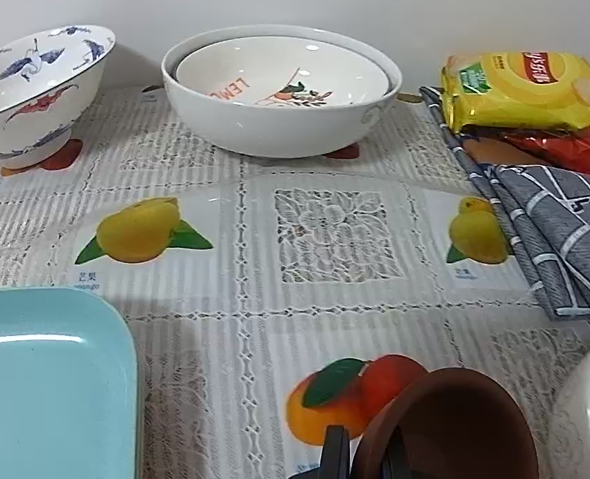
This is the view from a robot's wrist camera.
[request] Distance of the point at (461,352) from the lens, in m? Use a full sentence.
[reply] The camera is separated from the point at (461,352) by 0.231m.
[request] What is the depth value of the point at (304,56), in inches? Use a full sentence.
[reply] From the lens, the point at (304,56) is about 15.9in away.
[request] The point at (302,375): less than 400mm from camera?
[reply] yep
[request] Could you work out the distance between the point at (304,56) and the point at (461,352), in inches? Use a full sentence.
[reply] The segment joining the point at (304,56) and the point at (461,352) has a length of 12.5in.
